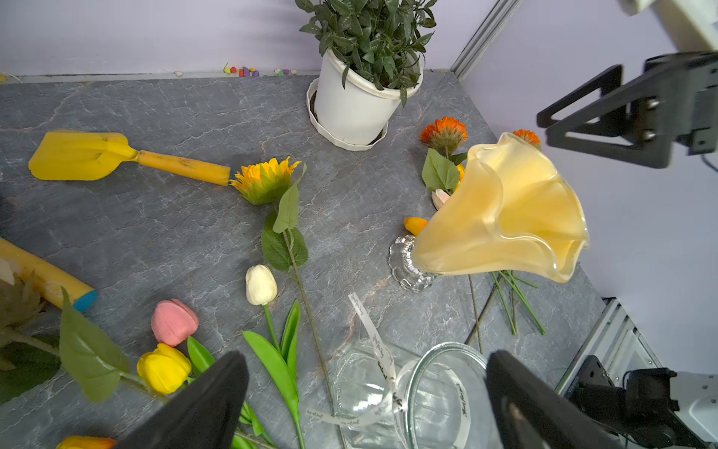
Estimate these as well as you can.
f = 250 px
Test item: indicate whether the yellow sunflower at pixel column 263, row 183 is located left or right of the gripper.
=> left
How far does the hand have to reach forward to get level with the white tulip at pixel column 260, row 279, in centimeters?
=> 17.6 cm
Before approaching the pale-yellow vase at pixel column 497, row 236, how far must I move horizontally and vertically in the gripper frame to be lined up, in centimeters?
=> 12.0 cm right / 2.3 cm down
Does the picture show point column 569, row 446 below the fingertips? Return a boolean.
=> true
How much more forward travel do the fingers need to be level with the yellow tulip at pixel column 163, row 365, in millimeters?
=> 93 mm
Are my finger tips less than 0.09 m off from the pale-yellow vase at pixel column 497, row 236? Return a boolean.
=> false
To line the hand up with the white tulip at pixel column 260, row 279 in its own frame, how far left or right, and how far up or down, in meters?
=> 0.120 m left / 0.105 m down
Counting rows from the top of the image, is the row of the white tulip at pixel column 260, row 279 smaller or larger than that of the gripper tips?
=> smaller
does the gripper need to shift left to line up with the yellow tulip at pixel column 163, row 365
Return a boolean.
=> true
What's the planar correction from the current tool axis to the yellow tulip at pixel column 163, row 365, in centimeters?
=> 18.8 cm left / 13.4 cm down
